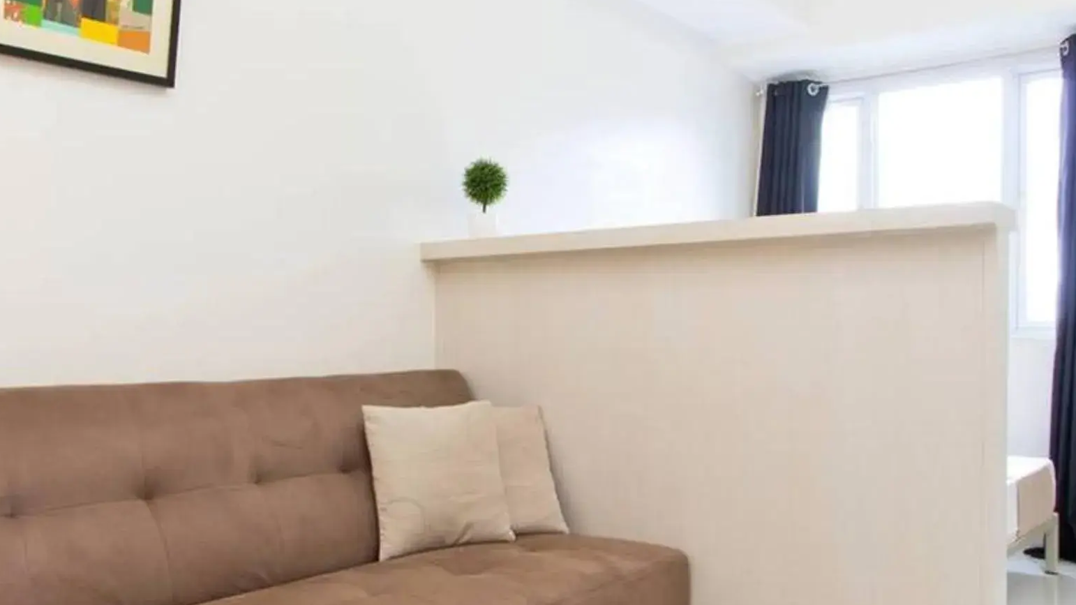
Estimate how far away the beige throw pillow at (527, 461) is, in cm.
290.8
